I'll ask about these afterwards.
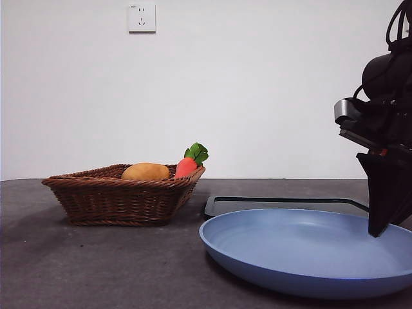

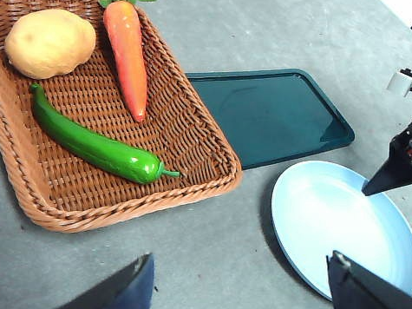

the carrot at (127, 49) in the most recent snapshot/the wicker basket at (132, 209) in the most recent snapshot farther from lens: The carrot
